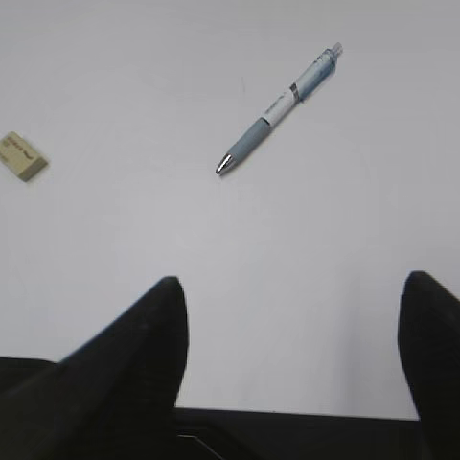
Of two statements, 'the eraser is left of the centre' and 'the eraser is right of the centre', which is true, the first or the second?
The first
Which side of the eraser is its near side to the gripper, left or right, as the camera sees it?
Right
